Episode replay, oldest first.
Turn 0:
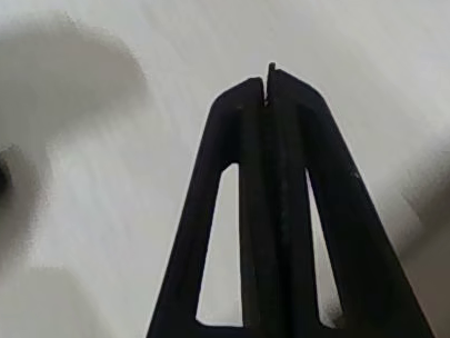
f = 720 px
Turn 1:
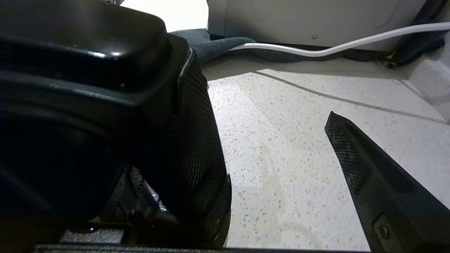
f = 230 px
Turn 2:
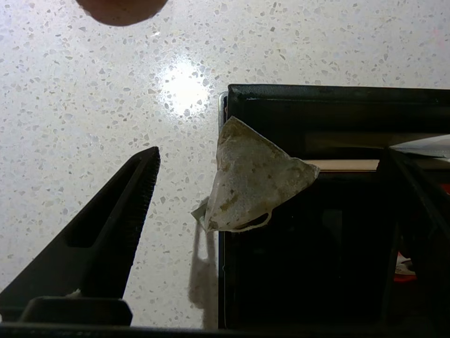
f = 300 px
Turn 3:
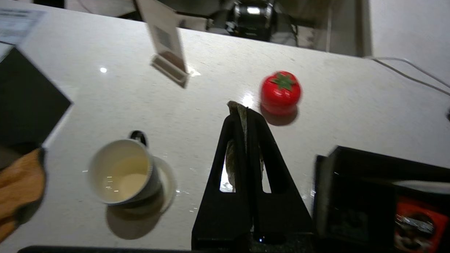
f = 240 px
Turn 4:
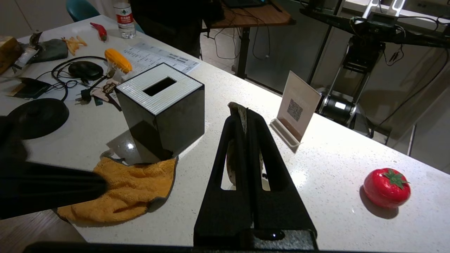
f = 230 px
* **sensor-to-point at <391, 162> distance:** 54.4 cm
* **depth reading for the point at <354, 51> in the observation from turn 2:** 20.8 cm
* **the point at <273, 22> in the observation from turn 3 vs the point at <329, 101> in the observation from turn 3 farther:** the point at <273, 22> in the observation from turn 3
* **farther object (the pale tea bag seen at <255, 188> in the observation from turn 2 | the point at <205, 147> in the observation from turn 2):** the point at <205, 147> in the observation from turn 2
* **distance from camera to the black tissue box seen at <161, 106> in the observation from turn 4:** 44.2 cm
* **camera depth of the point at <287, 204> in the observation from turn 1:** 22.7 cm
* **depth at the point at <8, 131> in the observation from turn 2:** 21.5 cm
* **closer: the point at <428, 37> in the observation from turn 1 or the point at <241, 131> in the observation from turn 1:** the point at <241, 131> in the observation from turn 1
